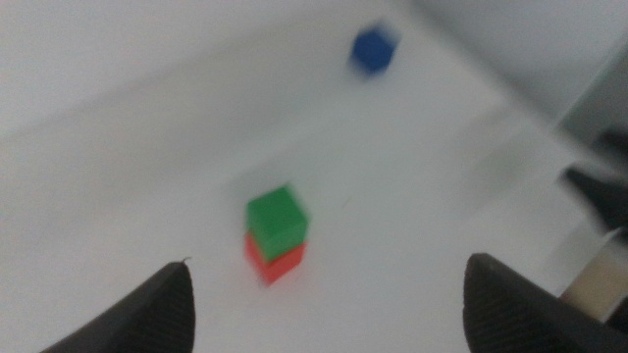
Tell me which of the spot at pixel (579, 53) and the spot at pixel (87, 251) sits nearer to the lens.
spot at pixel (87, 251)
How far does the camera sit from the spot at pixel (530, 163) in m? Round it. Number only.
0.68
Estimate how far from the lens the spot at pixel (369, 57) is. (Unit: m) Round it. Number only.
0.71
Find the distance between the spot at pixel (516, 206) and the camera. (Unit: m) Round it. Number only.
0.62
